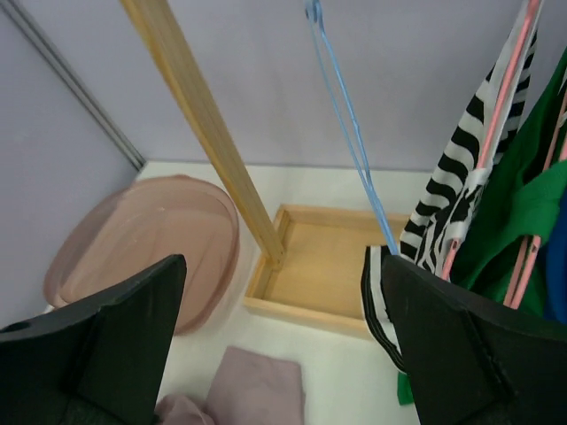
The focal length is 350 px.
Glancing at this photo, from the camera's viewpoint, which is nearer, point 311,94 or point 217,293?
point 217,293

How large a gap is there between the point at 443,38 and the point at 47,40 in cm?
83.0

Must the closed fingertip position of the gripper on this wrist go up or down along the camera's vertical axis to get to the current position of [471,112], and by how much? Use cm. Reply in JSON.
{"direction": "up", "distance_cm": 14.4}

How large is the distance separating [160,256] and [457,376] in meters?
0.811

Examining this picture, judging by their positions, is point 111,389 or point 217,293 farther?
point 217,293

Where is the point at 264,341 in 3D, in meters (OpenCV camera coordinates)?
(-0.042, 0.230, 0.636)

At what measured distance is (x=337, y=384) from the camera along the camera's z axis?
0.562 meters

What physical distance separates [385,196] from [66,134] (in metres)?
0.797

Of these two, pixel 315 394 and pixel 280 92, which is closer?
pixel 315 394

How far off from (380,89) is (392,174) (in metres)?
0.222

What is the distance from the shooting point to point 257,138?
0.852 meters

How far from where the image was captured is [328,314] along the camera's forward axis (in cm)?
58.3

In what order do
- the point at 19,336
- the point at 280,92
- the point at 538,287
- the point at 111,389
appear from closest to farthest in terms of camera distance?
the point at 19,336
the point at 111,389
the point at 538,287
the point at 280,92

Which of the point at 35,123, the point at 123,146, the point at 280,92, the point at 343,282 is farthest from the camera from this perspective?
the point at 123,146

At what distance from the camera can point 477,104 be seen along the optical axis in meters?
0.408

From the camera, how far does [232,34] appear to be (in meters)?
0.634

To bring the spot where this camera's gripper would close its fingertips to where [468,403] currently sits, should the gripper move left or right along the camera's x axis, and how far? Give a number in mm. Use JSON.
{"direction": "right", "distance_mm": 45}

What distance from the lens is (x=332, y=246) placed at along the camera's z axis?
0.717 metres

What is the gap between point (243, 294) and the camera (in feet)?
2.322

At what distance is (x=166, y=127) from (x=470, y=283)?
2.717 ft

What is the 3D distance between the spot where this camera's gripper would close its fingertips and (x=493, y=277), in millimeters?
294

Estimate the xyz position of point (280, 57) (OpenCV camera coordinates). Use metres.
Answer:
(-0.012, -0.296, 0.646)

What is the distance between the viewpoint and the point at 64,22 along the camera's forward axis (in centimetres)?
72.6

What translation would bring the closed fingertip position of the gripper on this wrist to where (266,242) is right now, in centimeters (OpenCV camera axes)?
(-3.6, 2.8, 48.9)

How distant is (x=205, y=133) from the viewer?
43.6 centimetres

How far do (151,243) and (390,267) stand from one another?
803 mm

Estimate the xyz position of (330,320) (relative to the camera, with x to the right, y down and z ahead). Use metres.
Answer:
(0.072, 0.173, 0.578)
